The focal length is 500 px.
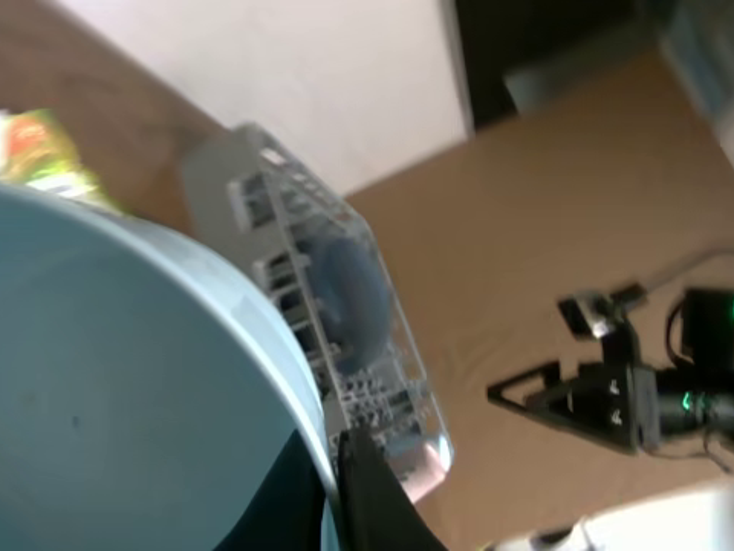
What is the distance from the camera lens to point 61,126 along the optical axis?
1.322ft

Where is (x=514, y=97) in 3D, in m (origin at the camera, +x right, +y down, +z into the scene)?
(0.305, -0.371, 1.056)

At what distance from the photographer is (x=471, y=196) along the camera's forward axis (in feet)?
3.577

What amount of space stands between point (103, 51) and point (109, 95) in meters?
0.064

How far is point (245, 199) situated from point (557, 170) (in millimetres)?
737

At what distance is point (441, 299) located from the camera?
1088 mm

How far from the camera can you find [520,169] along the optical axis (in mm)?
1066

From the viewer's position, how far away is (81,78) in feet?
1.498

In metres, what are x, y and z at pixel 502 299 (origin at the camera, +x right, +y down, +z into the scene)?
(0.278, 0.049, 1.051)

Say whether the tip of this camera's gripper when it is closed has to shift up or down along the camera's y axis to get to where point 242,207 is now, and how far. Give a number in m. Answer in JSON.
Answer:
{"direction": "up", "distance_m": 0.108}

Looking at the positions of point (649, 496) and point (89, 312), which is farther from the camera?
point (649, 496)

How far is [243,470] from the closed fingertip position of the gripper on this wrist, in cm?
3.4

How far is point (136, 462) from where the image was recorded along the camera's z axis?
12.2 cm

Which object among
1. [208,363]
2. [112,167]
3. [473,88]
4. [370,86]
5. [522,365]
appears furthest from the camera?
[522,365]

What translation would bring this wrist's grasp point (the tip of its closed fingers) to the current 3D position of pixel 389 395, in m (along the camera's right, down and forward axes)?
(0.044, 0.170, 0.755)

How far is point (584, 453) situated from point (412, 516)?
1.065 m

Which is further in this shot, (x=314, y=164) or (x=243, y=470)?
(x=314, y=164)

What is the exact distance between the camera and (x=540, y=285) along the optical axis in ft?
3.386

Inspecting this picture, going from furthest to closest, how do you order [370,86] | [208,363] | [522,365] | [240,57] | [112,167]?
[522,365]
[370,86]
[240,57]
[112,167]
[208,363]

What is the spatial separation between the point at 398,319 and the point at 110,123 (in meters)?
0.625

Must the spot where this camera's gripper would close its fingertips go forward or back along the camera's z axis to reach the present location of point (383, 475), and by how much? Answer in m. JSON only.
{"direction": "back", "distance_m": 0.022}

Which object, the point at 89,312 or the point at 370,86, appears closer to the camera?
the point at 89,312

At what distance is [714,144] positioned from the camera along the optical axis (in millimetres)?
967

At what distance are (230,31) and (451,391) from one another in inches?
31.58

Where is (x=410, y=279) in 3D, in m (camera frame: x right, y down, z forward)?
(0.094, 0.009, 1.113)

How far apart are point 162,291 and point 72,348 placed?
0.101 feet

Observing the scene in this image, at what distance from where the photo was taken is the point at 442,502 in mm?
1060
